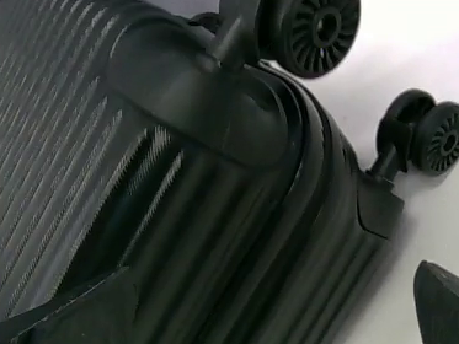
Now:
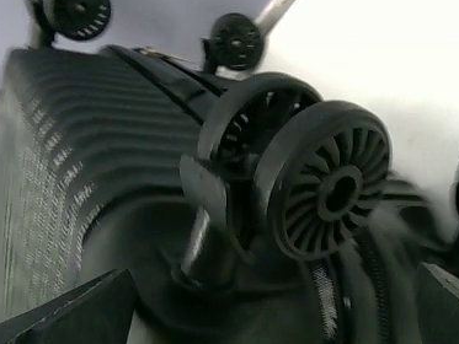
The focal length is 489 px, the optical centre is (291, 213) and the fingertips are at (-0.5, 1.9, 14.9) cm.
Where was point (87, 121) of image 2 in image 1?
out of view
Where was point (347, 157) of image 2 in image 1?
out of view
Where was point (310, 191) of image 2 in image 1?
[306, 19]
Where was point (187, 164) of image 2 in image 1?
out of view
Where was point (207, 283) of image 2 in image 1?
[225, 66]
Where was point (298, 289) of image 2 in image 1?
[275, 108]
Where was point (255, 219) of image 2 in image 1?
[272, 29]
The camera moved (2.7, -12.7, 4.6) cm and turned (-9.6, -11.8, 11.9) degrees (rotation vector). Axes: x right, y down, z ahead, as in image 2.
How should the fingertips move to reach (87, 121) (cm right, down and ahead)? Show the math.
Same point in image 1: out of view, so can't triangulate
Depth by eye ≈ 25.0 cm
Right of the camera = (x - centre x) × depth / focal length = (87 - 291) × 25.0 / 489 = -10.4 cm
Down from the camera = (y - centre y) × depth / focal length = (121 - 213) × 25.0 / 489 = -4.7 cm
Offset = (right, down, depth) - fingertips = (-10.4, -4.7, 25.0) - (-0.5, 1.9, 14.9) = (-9.9, -6.6, 10.1) cm
Between the fingers? no
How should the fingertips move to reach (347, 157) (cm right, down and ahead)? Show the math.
Same point in image 1: out of view, so can't triangulate
Depth by eye ≈ 14.9 cm
Right of the camera = (x - centre x) × depth / focal length = (347 - 291) × 14.9 / 489 = 1.7 cm
Down from the camera = (y - centre y) × depth / focal length = (157 - 213) × 14.9 / 489 = -1.7 cm
Offset = (right, down, depth) - fingertips = (1.7, -1.7, 14.9) - (-0.5, 1.9, 14.9) = (2.2, -3.6, 0.0) cm
Between the fingers? no
